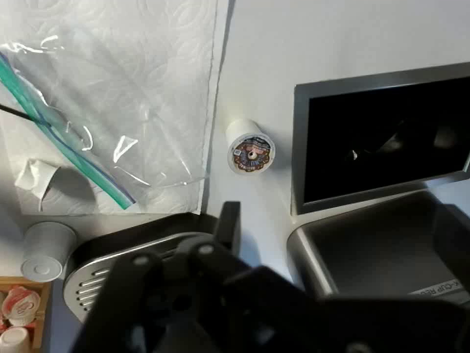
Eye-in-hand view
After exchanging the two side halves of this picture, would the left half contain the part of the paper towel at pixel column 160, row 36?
no
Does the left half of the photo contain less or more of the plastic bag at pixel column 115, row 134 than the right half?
more
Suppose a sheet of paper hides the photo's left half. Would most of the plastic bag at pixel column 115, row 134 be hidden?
yes
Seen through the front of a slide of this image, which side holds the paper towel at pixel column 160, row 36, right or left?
left
